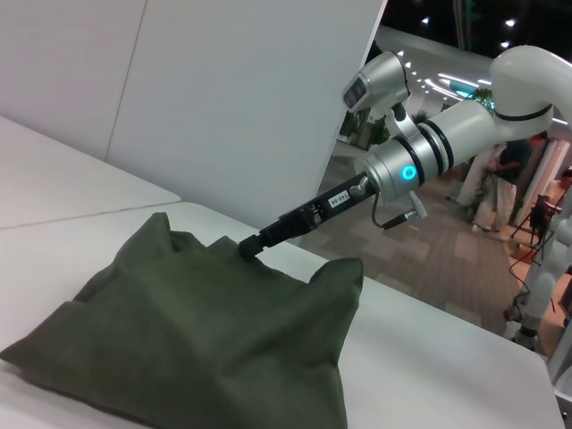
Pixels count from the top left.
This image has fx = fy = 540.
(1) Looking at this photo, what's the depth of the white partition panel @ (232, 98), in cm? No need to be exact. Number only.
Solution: 91
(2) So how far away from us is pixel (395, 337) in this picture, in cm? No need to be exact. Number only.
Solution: 64
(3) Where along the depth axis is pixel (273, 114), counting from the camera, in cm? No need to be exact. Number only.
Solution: 89
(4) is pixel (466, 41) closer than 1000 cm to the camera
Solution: Yes.
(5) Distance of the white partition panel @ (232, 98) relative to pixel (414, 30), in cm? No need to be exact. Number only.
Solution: 604
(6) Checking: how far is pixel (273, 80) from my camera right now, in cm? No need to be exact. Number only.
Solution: 89
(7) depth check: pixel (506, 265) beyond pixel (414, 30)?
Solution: No.
